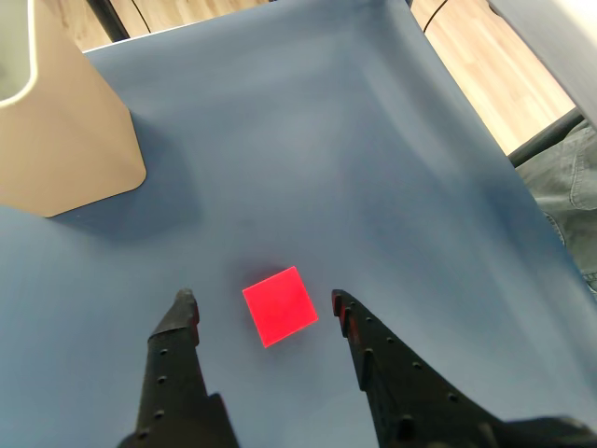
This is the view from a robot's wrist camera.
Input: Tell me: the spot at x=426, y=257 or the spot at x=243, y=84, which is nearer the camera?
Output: The spot at x=426, y=257
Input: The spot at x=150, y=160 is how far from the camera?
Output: ~201 mm
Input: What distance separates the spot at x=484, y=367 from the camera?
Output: ~175 mm
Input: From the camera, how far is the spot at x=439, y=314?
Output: ~183 mm
